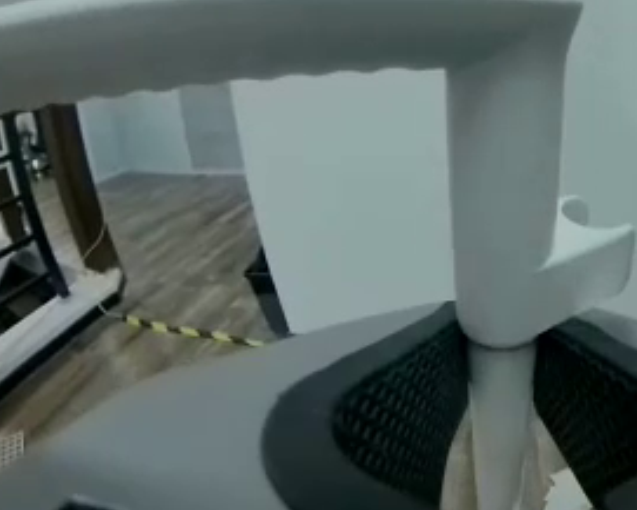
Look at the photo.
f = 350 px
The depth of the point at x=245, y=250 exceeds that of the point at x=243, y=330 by 62 centimeters.
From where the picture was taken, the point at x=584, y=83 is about 55 centimeters away.
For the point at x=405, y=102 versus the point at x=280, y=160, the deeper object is the point at x=280, y=160.
